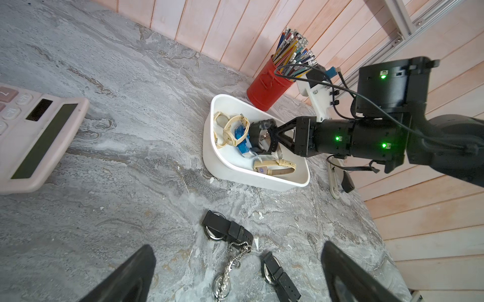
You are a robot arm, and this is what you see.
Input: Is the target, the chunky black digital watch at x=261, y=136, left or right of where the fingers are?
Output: right
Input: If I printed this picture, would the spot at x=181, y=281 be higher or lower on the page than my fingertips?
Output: lower
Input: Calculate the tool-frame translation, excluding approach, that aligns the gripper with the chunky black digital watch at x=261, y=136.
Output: 0.049 m to the right, then 0.038 m down
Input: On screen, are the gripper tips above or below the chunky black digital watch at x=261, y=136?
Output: below
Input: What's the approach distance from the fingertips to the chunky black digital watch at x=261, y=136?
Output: roughly 0.264 m
